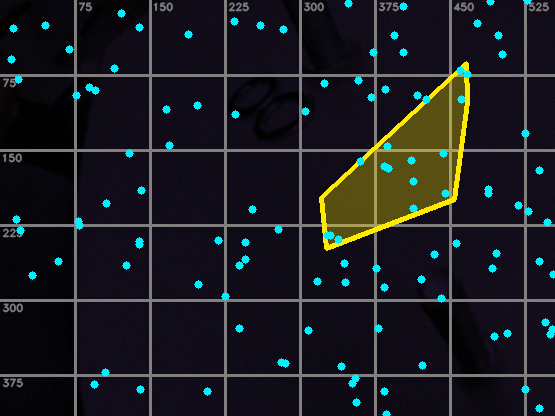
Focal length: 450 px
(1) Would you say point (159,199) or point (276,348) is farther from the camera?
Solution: point (159,199)
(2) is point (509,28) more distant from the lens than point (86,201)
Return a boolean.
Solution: False
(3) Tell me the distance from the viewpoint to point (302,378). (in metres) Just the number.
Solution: 0.152
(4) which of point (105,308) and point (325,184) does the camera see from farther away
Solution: point (105,308)
